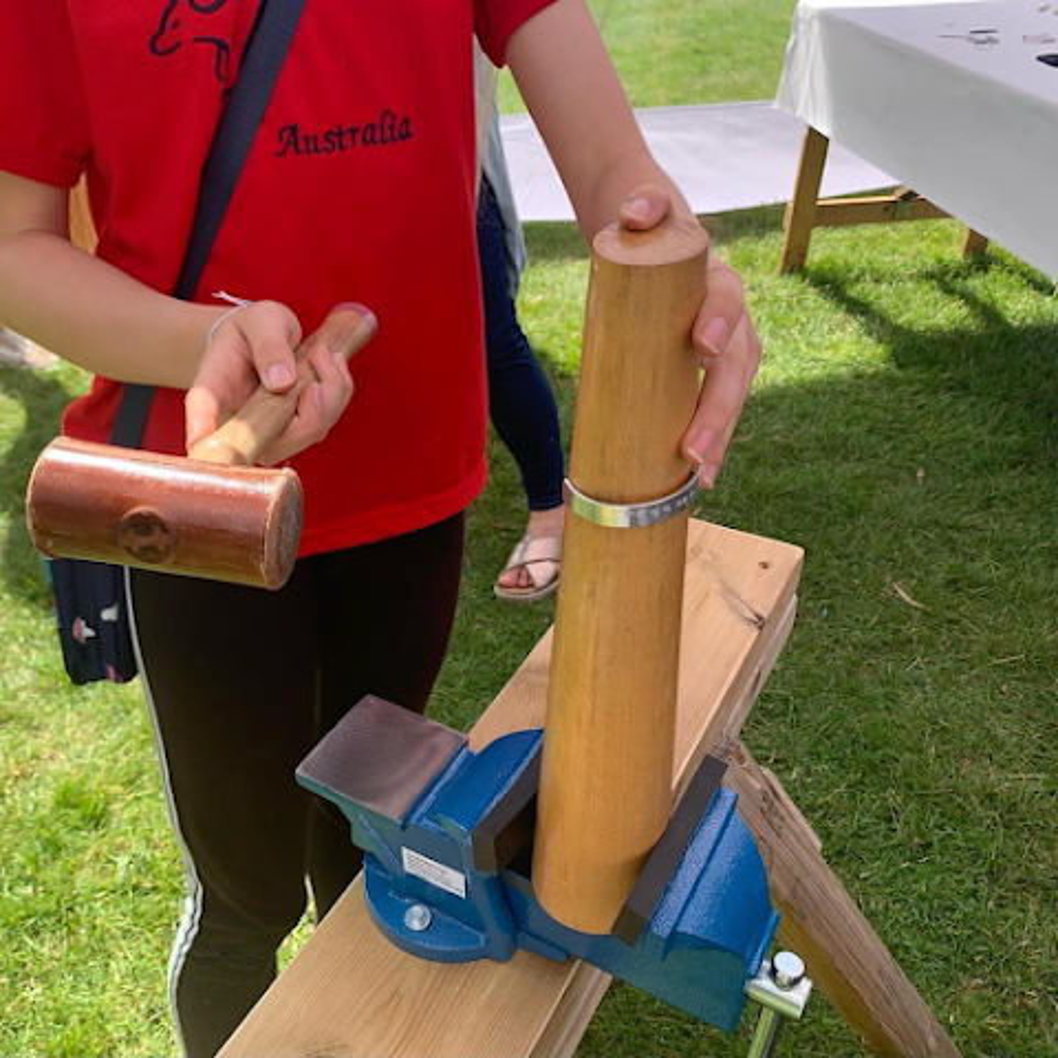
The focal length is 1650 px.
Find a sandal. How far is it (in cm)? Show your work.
Pixel: (536, 567)
Edges: (514, 600), (552, 536)
Size in the image = √((552 − 514)² + (600 − 536)²) = 74 px
True size ≈ 8.6 cm
Depth = focal length × true size / size in the image = 1650 × 8.6 / 74 = 191.8 cm
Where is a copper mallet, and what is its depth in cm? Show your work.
Pixel: (190, 488)
Edges: (45, 554), (375, 325)
Size in the image = √((375 − 45)² + (554 − 325)²) = 402 px
True size ≈ 21.1 cm
Depth = focal length × true size / size in the image = 1650 × 21.1 / 402 = 86.6 cm
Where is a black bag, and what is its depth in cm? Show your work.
Pixel: (91, 620)
Edges: (73, 558), (113, 682)
Size in the image = √((113 − 73)² + (682 − 558)²) = 130 px
True size ≈ 8.8 cm
Depth = focal length × true size / size in the image = 1650 × 8.8 / 130 = 111.7 cm
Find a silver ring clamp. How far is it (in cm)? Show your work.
Pixel: (631, 508)
Edges: (571, 510), (693, 499)
Size in the image = √((693 − 571)² + (510 − 499)²) = 122 px
True size ≈ 6.3 cm
Depth = focal length × true size / size in the image = 1650 × 6.3 / 122 = 85.2 cm
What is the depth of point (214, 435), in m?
0.899
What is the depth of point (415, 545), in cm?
115.5
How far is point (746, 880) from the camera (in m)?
0.950
